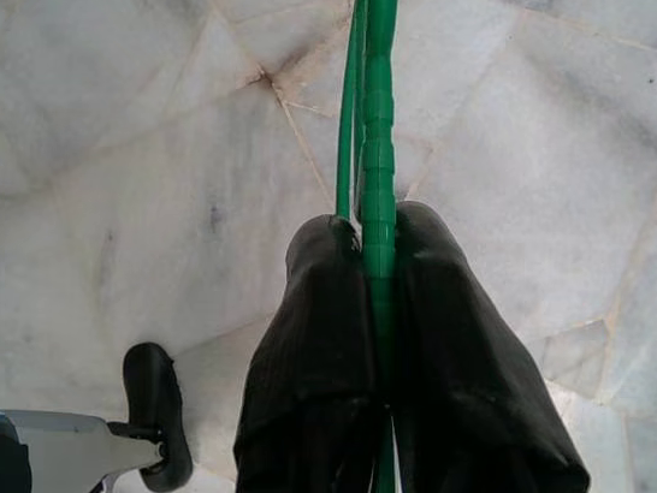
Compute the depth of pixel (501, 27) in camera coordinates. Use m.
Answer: 0.670 m
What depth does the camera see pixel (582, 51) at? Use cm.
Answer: 66.2 cm
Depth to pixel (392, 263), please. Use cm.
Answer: 7.5 cm
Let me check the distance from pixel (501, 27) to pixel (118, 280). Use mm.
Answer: 633 mm
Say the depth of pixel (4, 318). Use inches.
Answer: 27.1 in
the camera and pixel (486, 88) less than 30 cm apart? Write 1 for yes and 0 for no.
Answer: 0
